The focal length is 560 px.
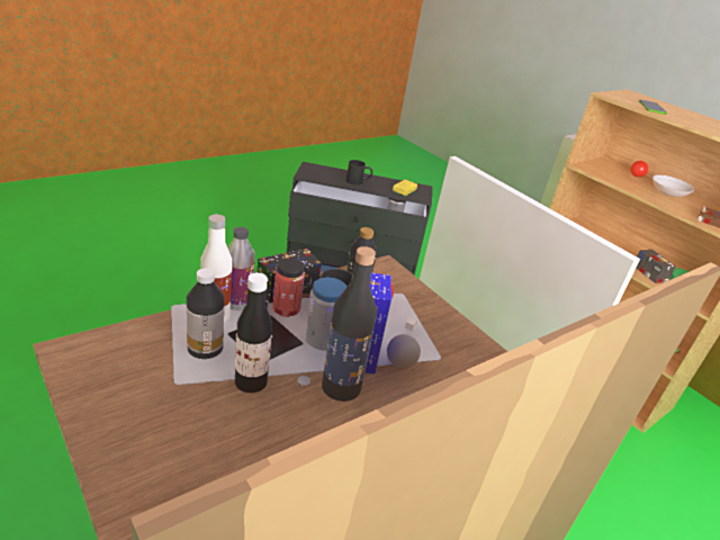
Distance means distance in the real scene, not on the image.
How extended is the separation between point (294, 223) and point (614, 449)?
1.556 m

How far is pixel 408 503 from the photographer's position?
610mm

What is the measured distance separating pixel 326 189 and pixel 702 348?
5.239 ft

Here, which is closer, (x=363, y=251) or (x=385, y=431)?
(x=385, y=431)

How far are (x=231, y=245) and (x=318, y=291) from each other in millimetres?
218

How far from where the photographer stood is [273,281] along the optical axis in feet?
4.000

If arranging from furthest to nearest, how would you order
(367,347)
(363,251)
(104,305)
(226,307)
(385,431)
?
1. (104,305)
2. (226,307)
3. (367,347)
4. (363,251)
5. (385,431)

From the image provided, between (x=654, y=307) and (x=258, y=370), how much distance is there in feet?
2.078

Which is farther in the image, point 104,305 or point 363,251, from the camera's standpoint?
point 104,305

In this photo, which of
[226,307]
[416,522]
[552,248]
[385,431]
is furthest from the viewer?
[552,248]

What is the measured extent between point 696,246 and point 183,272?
7.327ft

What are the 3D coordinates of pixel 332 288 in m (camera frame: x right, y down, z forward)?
(-0.054, 0.036, 1.092)

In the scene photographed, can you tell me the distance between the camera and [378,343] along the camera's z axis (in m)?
1.063

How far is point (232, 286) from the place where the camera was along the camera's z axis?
1.176 metres

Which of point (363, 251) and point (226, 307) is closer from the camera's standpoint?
point (363, 251)

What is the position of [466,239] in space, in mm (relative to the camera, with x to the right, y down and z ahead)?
(280, -82, 1480)

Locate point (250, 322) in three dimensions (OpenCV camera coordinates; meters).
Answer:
(-0.183, 0.087, 0.936)

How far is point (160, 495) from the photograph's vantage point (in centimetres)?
82.3

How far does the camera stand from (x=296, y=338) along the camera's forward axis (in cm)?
115.4

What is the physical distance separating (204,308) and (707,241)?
6.542ft

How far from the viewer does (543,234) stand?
128.0 cm

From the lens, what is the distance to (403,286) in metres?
1.392

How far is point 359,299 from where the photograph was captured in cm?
93.0
